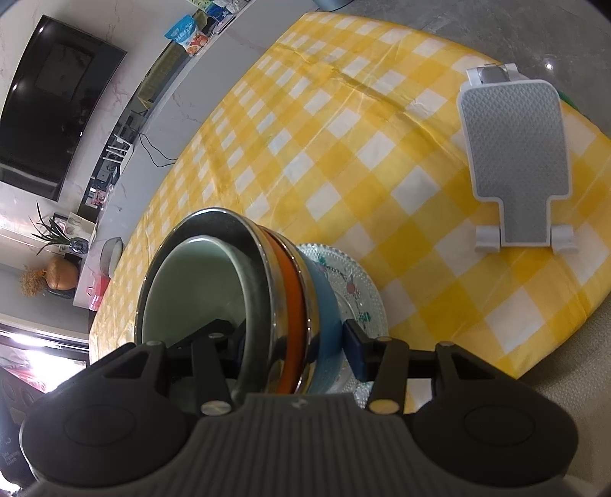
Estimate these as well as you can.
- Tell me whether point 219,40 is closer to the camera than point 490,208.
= nope
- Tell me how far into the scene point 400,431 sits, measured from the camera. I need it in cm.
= 4.7
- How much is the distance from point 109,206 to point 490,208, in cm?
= 208.3
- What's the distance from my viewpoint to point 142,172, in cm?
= 156.2
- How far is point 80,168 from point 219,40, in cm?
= 130.5
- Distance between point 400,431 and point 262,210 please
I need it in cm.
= 27.0
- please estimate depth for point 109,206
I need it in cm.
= 162.7
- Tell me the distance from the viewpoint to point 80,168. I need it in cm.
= 152.3
